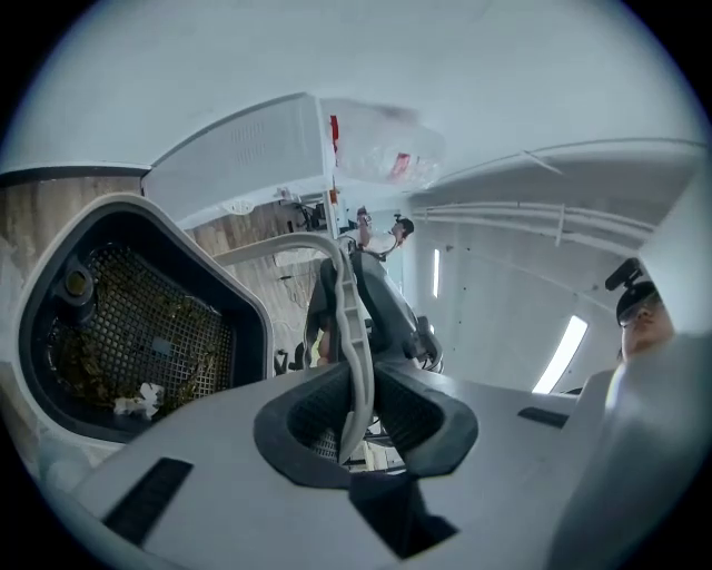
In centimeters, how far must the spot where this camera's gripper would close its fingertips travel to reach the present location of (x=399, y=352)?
6.4

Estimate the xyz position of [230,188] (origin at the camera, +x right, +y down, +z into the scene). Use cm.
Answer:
(-44.4, -33.4, 46.2)

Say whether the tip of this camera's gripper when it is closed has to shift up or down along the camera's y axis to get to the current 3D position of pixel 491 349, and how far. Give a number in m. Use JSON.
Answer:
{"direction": "down", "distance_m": 1.045}

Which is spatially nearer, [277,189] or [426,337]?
[426,337]

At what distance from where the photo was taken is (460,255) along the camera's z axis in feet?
9.294

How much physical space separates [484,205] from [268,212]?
256.8cm

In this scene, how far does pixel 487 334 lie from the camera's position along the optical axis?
2.333 m

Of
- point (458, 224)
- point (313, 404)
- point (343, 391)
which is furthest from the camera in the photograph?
point (458, 224)

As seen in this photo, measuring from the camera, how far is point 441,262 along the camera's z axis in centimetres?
340.4

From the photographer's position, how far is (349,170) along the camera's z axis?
0.633 m

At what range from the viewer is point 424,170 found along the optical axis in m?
0.558

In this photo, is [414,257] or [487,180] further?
[414,257]

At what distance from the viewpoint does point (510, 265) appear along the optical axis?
1840 mm

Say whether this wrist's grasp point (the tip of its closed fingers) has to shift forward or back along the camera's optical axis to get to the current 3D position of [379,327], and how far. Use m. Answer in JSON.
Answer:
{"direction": "forward", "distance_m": 0.037}

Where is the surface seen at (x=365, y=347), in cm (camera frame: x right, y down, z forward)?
(0.5, 4.1, 10.2)

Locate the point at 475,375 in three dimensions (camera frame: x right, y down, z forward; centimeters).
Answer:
(226.8, 177.3, 258.0)

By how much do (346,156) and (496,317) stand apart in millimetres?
2914

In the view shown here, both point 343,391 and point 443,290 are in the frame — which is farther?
point 443,290

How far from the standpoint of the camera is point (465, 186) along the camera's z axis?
1963 mm

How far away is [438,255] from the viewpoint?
3.417m

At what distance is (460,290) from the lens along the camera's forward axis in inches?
116.25

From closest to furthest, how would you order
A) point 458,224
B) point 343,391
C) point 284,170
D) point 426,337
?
point 343,391, point 426,337, point 284,170, point 458,224

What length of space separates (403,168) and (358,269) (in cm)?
63.0

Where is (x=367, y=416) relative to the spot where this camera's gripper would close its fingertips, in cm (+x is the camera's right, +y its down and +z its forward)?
(-0.1, 3.1, -2.1)

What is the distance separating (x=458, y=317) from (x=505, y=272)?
139.9 cm

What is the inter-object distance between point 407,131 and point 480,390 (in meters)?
0.711

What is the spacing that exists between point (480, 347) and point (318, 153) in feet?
11.406
